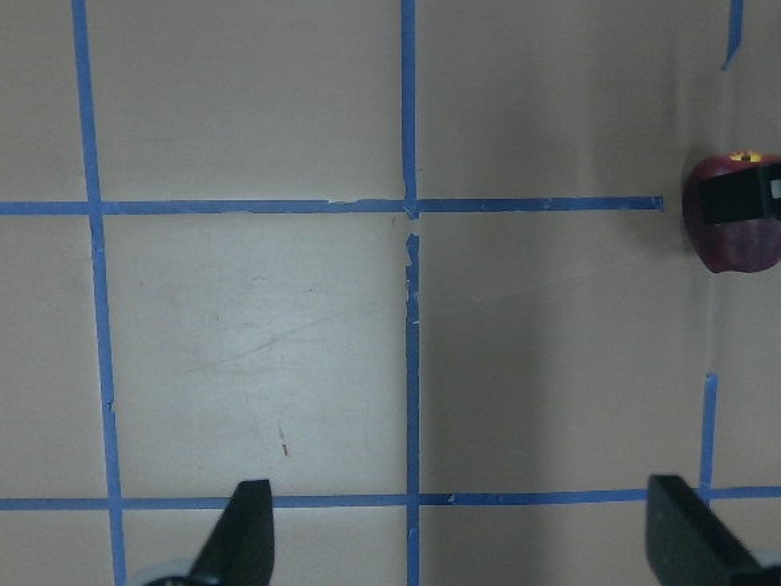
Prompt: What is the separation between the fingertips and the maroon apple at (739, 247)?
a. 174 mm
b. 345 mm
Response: b

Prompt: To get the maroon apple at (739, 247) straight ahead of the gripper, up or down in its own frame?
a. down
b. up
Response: b

